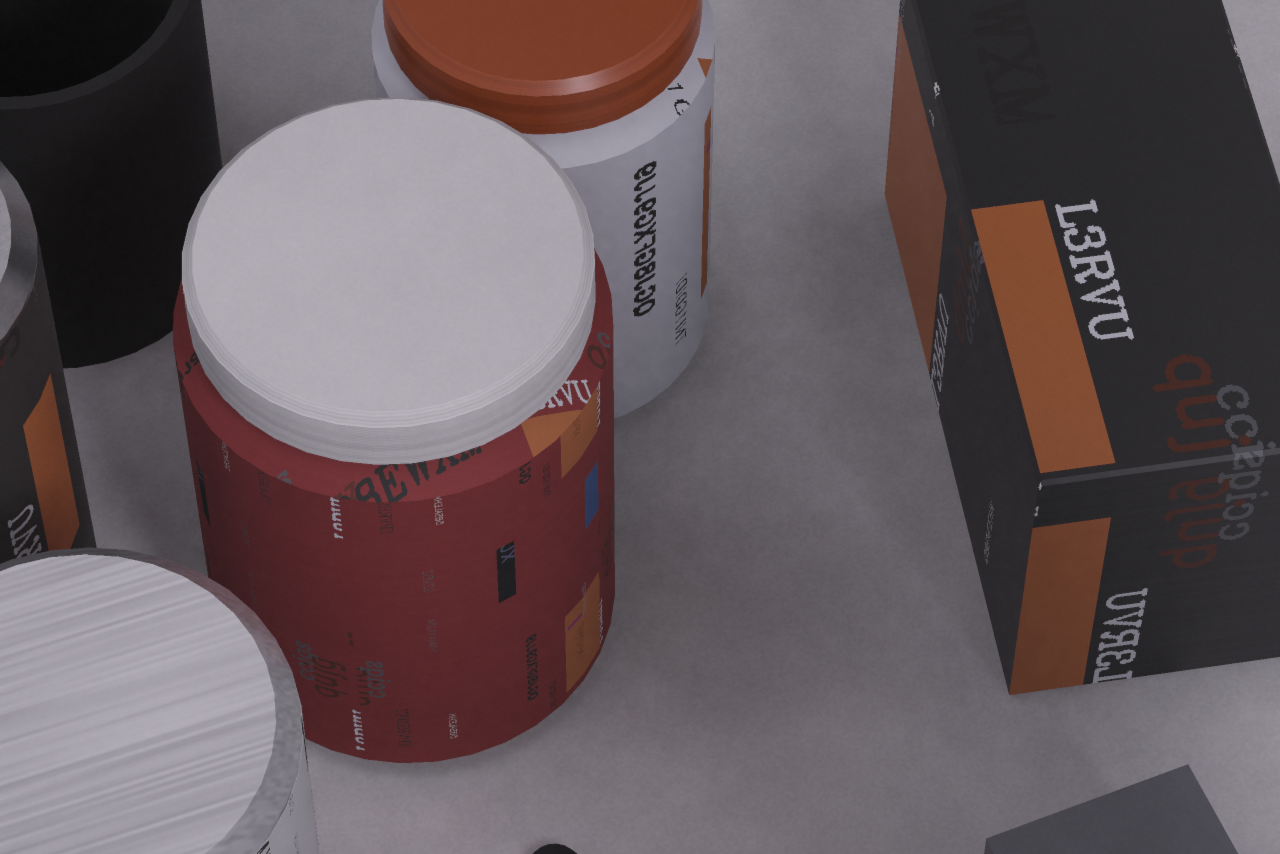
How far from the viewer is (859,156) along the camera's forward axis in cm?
89.9

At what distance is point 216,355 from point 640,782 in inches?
5.35

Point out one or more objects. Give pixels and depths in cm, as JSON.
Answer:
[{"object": "jar", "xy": [404, 420], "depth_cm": 72.2}]

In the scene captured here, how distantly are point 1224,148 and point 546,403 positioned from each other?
15.0 centimetres

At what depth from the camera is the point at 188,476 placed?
85.3 cm

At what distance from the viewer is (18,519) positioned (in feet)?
2.508

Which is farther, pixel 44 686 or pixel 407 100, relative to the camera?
pixel 407 100

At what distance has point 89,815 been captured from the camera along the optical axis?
0.683 metres

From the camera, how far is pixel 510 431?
738 mm

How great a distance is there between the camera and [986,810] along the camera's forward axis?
80.9cm

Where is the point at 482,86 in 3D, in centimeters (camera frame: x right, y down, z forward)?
(-2.8, -6.1, 77.0)

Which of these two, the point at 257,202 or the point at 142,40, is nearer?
the point at 257,202

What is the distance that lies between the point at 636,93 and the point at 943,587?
126mm

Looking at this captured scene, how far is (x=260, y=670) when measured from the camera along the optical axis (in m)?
0.698

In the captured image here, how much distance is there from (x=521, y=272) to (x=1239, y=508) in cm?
14.3

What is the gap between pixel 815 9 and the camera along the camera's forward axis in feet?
3.025

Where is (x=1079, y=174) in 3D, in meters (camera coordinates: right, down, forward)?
(0.083, -0.047, 0.803)

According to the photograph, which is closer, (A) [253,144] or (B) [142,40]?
(A) [253,144]
